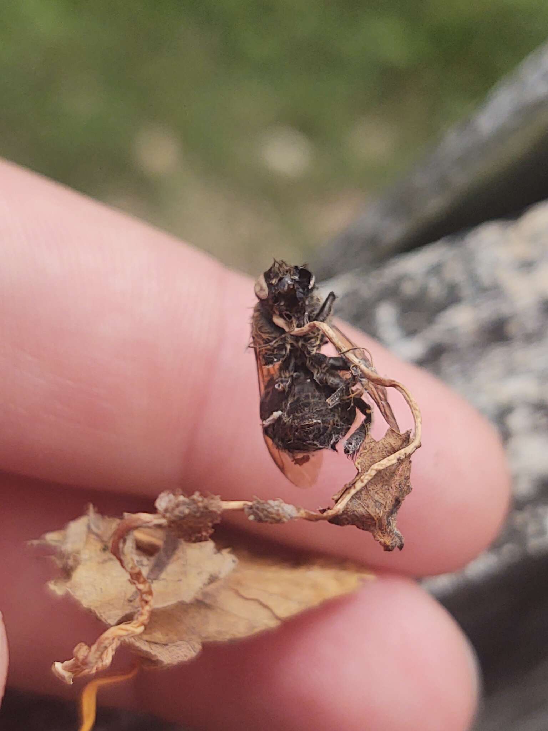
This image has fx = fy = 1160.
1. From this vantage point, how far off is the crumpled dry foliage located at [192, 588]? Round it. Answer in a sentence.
In camera coordinates, the crumpled dry foliage located at [192, 588] has a depth of 9cm.
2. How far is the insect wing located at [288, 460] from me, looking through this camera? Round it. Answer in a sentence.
The distance between the lens and the insect wing located at [288, 460] is 9cm.
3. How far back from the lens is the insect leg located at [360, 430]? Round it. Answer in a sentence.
From where the picture was taken, the insect leg located at [360, 430] is about 8cm away.
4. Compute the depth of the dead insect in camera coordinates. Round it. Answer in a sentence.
In this image, the depth of the dead insect is roughly 8cm.
